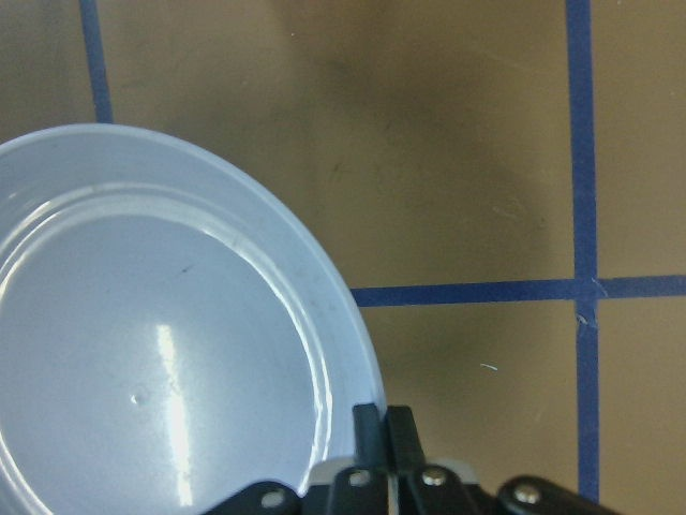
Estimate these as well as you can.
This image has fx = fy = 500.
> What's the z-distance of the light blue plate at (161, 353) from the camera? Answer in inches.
7.5
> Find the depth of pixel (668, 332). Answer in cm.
22.8
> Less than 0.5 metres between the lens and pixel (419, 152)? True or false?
True.
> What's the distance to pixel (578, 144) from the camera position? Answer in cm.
22.3
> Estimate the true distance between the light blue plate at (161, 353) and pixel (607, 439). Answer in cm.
21.1
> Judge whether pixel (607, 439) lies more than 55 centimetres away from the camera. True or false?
False.
